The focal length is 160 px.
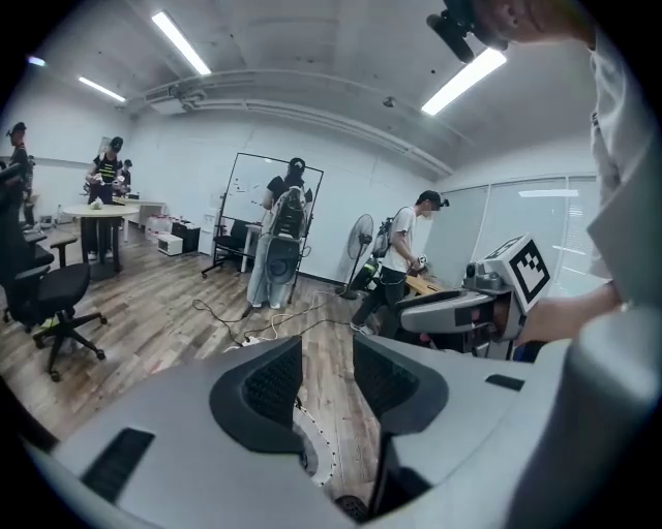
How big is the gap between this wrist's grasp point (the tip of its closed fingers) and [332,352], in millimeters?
1411

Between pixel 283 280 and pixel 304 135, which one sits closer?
pixel 283 280

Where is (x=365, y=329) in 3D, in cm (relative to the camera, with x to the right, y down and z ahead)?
(43.4, 79.5, 177.9)

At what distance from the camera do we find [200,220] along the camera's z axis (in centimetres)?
247.2

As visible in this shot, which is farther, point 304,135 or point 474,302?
point 304,135

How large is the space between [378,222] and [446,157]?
6.856 ft

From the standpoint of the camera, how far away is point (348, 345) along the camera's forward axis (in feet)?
4.77

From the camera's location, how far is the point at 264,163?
1.73 meters

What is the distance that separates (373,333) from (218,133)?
436.3 centimetres

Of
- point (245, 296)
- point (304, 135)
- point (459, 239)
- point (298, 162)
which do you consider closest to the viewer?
point (298, 162)

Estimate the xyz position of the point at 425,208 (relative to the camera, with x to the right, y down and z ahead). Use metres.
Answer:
(0.908, -0.522, 1.305)

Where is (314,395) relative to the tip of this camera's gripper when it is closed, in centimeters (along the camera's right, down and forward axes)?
(-10.4, 82.6, 74.8)

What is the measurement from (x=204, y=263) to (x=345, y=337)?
7.693ft

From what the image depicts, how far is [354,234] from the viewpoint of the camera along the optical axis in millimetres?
2651

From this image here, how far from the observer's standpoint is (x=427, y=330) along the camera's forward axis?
0.14 m

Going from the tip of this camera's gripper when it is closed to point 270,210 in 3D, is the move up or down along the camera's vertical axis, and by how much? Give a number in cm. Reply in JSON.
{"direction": "up", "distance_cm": 55.8}

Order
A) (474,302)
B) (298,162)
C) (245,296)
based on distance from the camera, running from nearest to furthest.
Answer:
(474,302), (298,162), (245,296)

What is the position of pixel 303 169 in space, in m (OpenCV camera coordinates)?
(-0.254, -0.917, 1.397)

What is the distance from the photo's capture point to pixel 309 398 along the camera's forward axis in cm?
82.5

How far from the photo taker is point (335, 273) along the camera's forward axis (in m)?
3.05

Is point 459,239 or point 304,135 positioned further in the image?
point 304,135

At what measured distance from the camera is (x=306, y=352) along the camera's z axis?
3.980ft

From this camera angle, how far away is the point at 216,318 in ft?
3.96

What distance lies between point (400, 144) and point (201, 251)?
156.09 inches

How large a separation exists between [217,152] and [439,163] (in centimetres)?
411.6

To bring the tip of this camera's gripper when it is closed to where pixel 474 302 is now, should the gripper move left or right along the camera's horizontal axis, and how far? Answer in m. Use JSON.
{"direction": "right", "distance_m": 0.140}

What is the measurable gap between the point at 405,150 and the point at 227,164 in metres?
3.22
